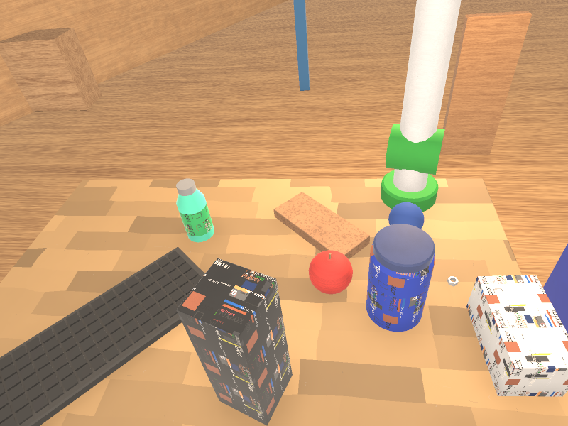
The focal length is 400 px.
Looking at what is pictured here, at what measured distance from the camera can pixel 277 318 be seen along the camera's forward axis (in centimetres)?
40.8

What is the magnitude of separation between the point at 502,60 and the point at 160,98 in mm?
2069

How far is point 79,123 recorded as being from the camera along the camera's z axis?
2550 mm

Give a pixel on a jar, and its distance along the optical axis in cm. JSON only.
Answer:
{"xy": [399, 276], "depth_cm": 45.9}

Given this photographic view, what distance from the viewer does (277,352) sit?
1.418 ft

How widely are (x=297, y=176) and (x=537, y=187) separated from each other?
1.046 m

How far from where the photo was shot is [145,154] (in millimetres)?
2190

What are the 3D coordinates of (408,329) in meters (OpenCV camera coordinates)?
(0.167, 0.156, 0.531)

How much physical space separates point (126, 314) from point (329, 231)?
1.114ft

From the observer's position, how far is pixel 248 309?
0.353m

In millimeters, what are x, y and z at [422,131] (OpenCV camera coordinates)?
(218, -128, 622)

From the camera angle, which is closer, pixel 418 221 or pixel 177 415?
pixel 177 415

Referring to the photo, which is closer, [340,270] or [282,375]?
[282,375]

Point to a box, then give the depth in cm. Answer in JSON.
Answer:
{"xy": [239, 337], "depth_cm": 33.5}

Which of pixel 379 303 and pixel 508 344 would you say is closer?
pixel 508 344

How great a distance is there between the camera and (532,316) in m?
0.462

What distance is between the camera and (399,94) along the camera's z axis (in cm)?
243.9

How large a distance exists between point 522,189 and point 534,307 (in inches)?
56.38

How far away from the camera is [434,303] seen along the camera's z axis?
56.6 cm
